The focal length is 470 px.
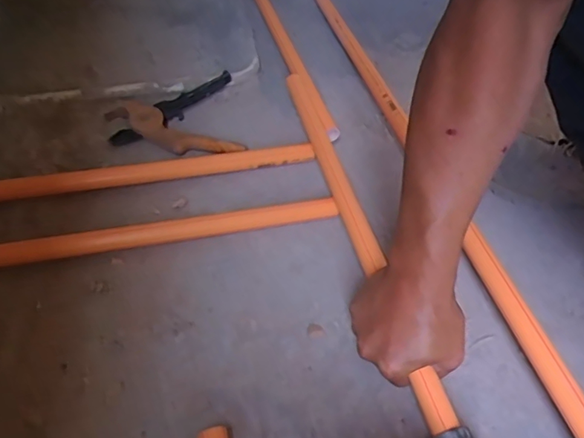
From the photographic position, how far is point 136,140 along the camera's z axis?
2.154ft

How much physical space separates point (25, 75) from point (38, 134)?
0.508ft

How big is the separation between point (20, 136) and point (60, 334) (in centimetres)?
32.2

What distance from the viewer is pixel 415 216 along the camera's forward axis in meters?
0.397

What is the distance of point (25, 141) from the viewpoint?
64.6 centimetres

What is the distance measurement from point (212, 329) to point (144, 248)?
13.1 cm

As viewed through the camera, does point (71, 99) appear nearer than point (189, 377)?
No

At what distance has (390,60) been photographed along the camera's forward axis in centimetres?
84.0

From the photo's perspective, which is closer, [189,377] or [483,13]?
[483,13]

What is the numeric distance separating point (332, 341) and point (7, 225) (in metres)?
0.399

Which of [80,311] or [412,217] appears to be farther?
[80,311]

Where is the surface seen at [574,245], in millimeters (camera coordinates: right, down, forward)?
(353, 34, 588)

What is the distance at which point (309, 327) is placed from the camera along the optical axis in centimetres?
49.5

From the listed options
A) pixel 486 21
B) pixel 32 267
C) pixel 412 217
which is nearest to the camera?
pixel 486 21

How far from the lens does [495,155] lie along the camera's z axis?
367 mm

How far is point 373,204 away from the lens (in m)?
0.600

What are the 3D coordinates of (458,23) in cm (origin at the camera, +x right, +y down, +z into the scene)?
(12.1, -14.2, 34.2)

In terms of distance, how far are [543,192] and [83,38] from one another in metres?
0.720

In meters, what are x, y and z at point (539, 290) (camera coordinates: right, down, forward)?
(0.286, 0.082, 0.544)

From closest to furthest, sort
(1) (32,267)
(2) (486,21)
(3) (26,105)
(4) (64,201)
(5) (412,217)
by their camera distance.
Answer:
(2) (486,21) < (5) (412,217) < (1) (32,267) < (4) (64,201) < (3) (26,105)

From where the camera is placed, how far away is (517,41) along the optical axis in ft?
1.077

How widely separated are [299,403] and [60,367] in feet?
0.759

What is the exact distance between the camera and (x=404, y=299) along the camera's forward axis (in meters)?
0.403
